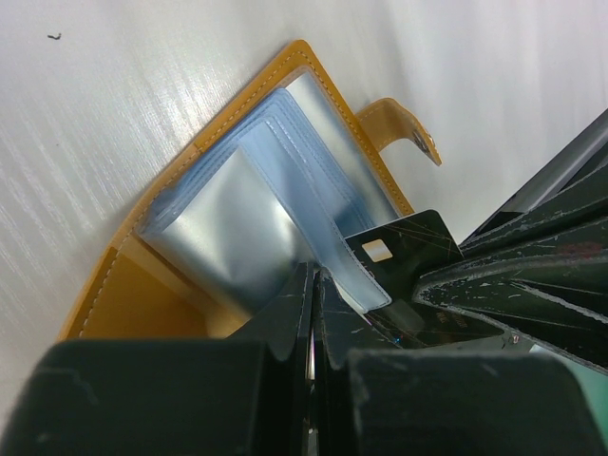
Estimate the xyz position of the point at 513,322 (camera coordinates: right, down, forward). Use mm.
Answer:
(80, 37, 144)

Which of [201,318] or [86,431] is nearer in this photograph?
[86,431]

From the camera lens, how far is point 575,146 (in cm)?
30.2

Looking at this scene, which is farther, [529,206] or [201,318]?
[529,206]

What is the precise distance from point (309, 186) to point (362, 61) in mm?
64

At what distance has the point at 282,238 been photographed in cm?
13.5

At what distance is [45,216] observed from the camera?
0.102 meters

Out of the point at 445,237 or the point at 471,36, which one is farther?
the point at 471,36

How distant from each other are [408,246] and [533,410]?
113 mm

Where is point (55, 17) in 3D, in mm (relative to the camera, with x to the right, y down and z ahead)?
(-67, -56, 97)

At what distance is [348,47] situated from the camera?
0.506 ft

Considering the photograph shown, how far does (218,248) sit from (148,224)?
0.022 metres

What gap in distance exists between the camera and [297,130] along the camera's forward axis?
137mm

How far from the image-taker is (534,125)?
260 millimetres

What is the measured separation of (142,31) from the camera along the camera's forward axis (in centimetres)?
10.9

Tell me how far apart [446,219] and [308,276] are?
12.0cm

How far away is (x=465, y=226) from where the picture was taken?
228 millimetres

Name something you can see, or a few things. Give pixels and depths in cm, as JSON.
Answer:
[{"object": "sleeve", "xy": [223, 223], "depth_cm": 11.9}]
